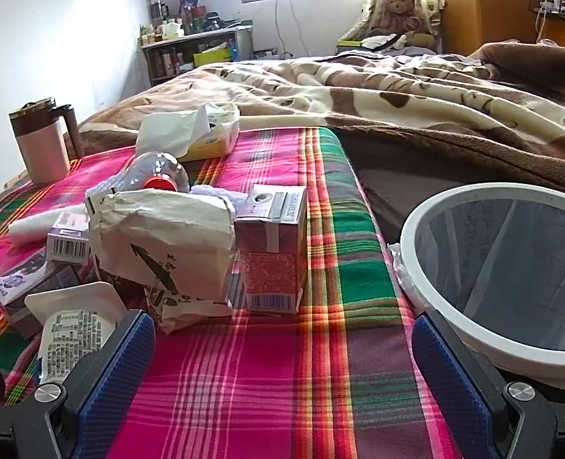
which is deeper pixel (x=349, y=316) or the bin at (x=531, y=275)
Probably the bin at (x=531, y=275).
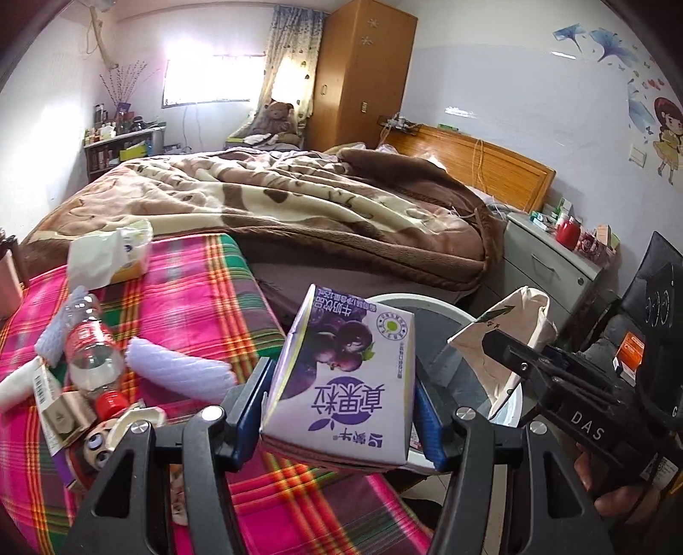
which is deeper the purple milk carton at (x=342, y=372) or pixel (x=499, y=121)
Probably pixel (x=499, y=121).
